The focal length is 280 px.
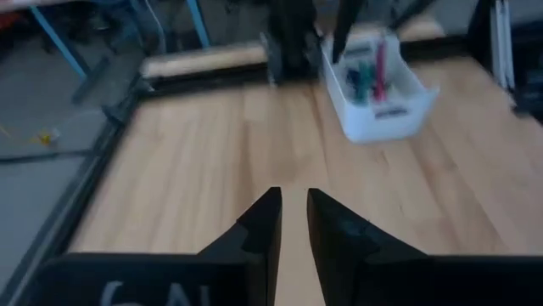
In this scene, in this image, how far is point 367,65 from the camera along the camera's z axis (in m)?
0.544

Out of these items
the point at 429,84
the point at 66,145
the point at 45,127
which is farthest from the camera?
the point at 45,127

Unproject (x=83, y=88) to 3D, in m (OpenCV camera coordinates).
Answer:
(-1.820, -0.643, 2.608)

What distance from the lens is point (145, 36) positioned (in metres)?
3.104

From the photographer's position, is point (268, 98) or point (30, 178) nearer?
point (268, 98)

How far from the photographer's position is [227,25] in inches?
113.20

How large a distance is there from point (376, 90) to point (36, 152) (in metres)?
2.489

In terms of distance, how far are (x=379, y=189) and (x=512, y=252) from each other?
0.157 meters

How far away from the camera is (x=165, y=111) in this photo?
0.592 meters

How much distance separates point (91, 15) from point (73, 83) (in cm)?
98.0

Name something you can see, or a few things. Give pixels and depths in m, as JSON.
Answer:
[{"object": "tray", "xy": [399, 115], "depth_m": 0.425}]

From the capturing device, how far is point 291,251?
0.344 metres

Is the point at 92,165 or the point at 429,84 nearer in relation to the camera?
the point at 92,165

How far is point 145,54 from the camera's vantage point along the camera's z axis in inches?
115.17

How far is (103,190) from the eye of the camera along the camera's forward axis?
0.464 meters

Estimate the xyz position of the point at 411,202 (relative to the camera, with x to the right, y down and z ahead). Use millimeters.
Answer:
(185, 62, 365)

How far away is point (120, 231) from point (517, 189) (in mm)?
552

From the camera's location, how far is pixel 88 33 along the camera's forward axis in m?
3.224
